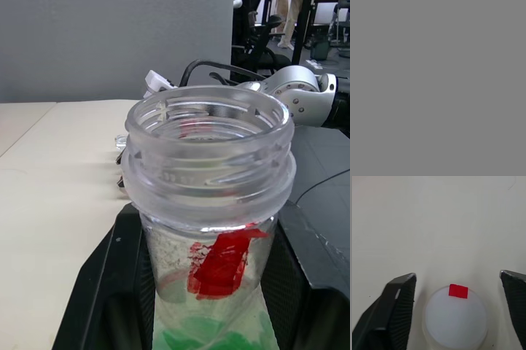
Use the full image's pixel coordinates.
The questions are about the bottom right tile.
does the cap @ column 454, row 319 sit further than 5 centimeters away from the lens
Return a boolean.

True

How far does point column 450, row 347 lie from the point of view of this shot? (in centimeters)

8.7 centimeters

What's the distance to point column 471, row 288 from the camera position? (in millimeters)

114 millimeters

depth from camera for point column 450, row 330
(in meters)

0.089 meters

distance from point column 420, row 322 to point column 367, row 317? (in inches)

1.7 inches

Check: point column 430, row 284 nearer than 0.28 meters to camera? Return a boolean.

True

